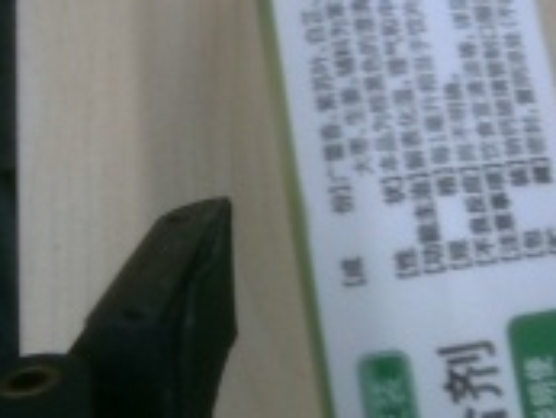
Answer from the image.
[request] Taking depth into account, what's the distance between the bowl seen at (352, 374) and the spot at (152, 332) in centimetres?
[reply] No bowl in this image
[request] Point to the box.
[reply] (412, 139)
